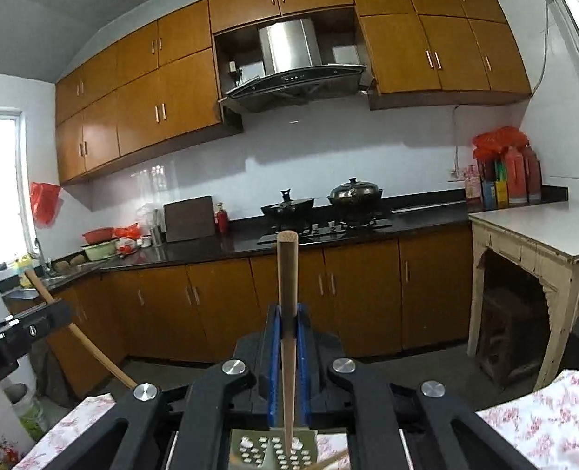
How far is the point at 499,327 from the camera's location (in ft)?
3.436

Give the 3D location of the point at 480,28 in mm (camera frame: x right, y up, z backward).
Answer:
(1215, 1324, -1160)

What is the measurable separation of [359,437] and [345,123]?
1950 mm

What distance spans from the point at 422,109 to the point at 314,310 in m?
1.497

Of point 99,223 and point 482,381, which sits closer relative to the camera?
point 482,381

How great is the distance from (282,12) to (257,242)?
4.646 feet

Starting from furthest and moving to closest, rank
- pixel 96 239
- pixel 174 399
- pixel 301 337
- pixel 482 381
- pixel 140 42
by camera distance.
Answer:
pixel 96 239 > pixel 140 42 > pixel 482 381 > pixel 301 337 > pixel 174 399

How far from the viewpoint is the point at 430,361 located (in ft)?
4.427

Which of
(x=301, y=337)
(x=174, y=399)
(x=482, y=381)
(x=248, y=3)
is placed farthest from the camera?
(x=248, y=3)

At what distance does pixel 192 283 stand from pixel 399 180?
1462 millimetres

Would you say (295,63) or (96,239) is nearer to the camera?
(295,63)

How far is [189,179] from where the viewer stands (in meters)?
2.045

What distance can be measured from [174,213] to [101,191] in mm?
915

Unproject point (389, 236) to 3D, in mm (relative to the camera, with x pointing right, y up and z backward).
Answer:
(481, -6, -1334)

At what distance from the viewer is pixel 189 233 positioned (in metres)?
2.035

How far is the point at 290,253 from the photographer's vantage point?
9.7cm

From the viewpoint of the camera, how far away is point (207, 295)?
1.548 metres

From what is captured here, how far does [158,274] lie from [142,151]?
2.847 feet

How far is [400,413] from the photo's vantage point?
0.209 feet

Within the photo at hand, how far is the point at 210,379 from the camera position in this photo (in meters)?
0.072

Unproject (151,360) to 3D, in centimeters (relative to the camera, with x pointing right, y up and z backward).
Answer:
(-101.9, -92.2, -179.7)

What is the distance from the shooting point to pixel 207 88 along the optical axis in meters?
1.520
